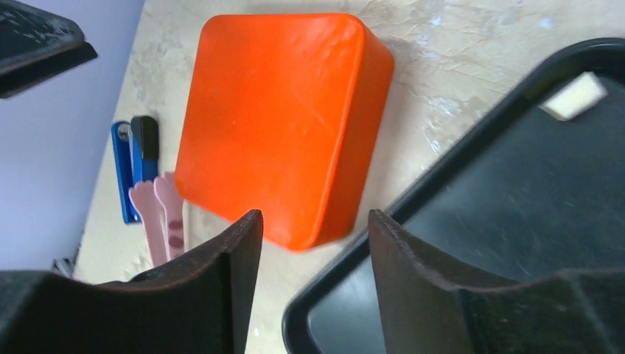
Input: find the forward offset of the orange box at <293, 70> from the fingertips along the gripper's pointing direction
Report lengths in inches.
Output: About 5.8 in.
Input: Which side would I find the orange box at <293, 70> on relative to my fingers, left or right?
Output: Should be left.
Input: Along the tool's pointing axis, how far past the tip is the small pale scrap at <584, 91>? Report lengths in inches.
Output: I'd say 3.1 in.
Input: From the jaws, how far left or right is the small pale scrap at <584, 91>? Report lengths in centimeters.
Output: 16.0 cm to the right, approximately.
